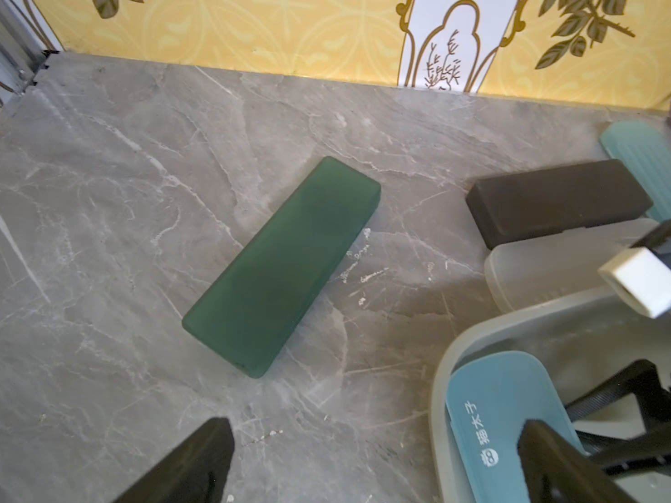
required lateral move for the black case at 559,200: right
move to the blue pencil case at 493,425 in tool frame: 8.7cm to the right / 10.2cm down / 8.0cm forward
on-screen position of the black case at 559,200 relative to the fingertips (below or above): above
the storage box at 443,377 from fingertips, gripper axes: 4.6cm to the right / 5.5cm down / 7.6cm forward
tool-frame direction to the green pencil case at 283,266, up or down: down
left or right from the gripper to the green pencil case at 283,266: left
